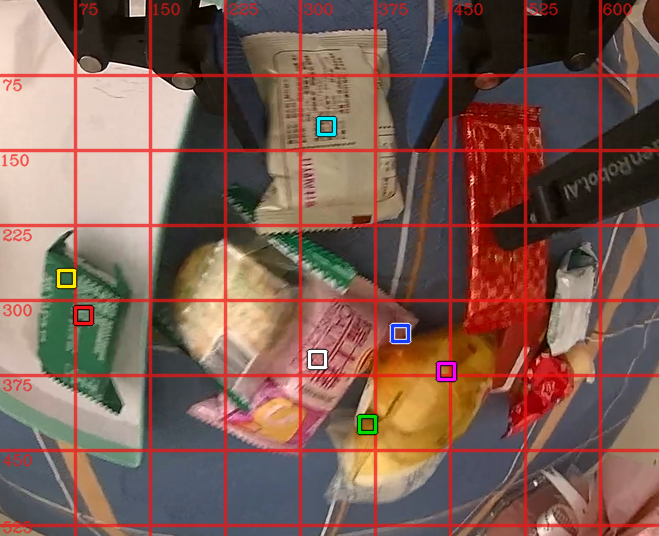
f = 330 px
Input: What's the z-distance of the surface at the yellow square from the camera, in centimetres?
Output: 10.4 centimeters, roughly.
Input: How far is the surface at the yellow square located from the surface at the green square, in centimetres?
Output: Roughly 13.9 centimeters.
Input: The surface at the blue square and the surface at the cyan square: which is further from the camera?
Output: The surface at the blue square is further away.
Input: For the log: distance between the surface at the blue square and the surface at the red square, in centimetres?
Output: Approximately 14.1 centimeters.
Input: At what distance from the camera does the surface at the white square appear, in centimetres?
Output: That's 13.3 centimeters.
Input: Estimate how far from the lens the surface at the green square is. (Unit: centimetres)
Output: 13.2 centimeters or so.
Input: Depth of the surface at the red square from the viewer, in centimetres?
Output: Its depth is about 11.0 centimeters.
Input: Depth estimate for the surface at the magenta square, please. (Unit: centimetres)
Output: 12.9 centimeters, roughly.
